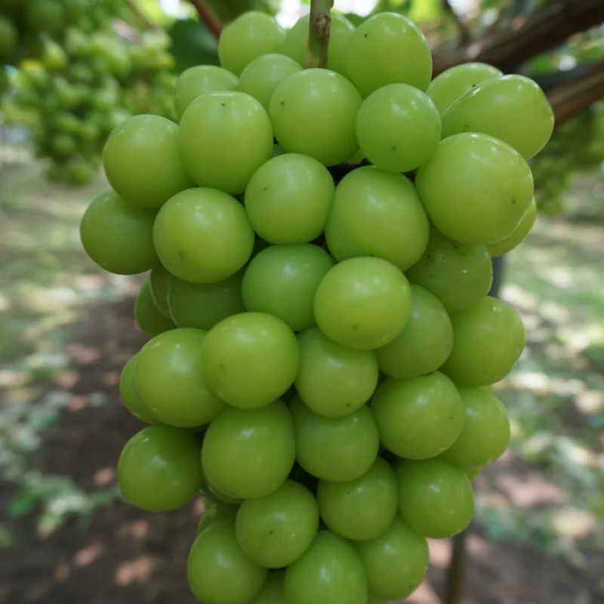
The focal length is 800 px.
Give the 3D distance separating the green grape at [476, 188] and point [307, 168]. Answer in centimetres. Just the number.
4.2
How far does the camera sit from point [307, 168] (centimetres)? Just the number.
20.0
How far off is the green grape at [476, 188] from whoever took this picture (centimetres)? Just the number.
19.2
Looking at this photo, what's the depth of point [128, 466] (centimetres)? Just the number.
21.7
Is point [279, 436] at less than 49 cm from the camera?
Yes.
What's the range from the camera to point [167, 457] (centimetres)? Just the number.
21.6
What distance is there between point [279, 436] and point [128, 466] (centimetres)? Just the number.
4.5
